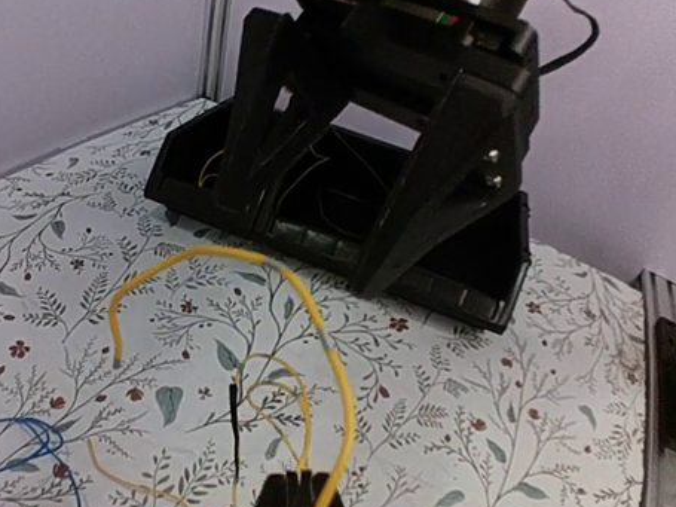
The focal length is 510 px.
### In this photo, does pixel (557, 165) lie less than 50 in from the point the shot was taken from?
Yes

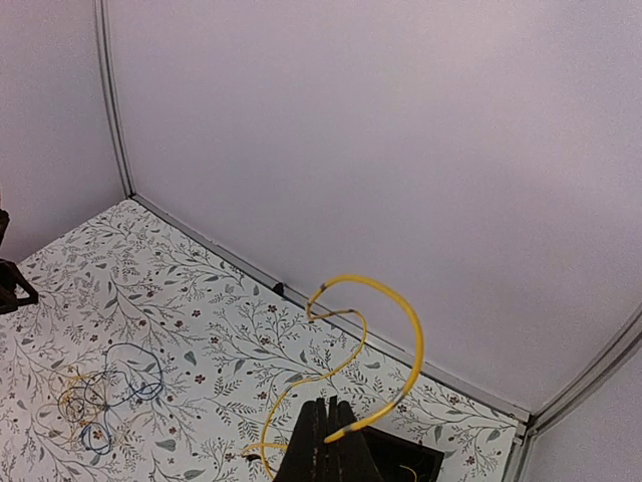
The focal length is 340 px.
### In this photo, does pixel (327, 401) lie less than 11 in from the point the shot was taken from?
No

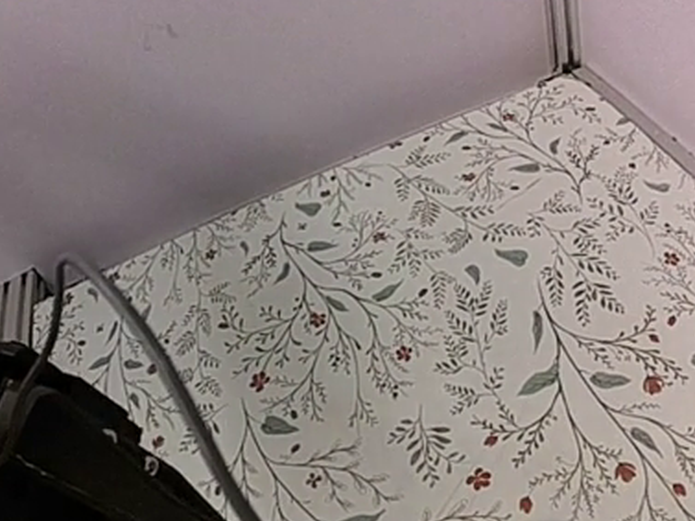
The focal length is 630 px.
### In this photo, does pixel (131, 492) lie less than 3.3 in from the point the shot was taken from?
No

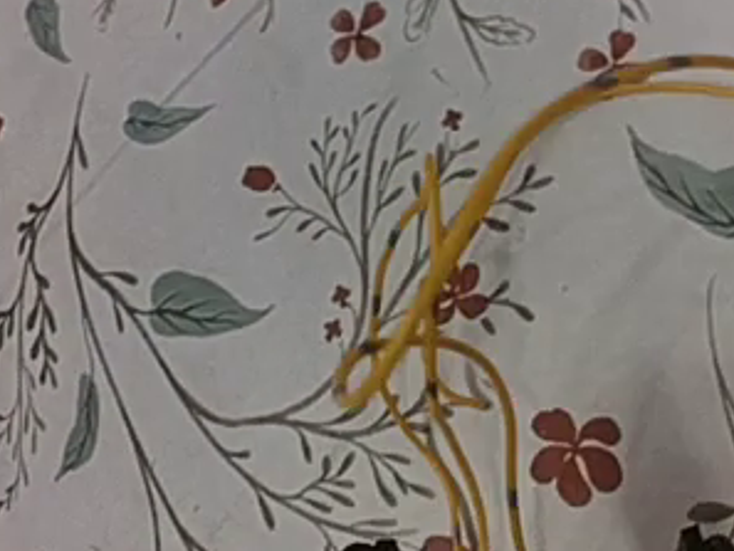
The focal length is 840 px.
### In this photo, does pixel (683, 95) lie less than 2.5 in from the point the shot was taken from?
No

